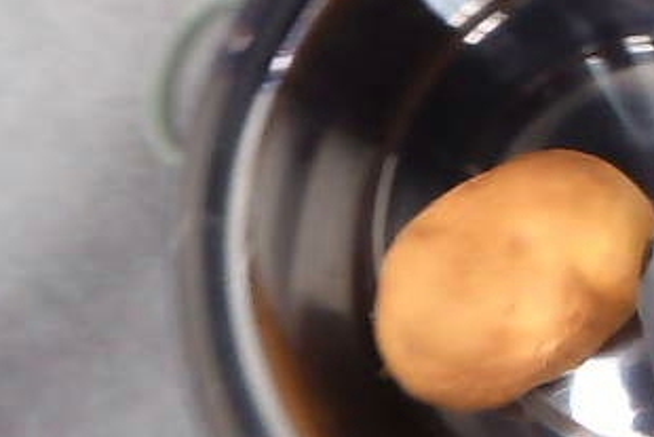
The breadth of the potato is about 0.059 metres.
End to end, the potato spans about 0.089 metres.
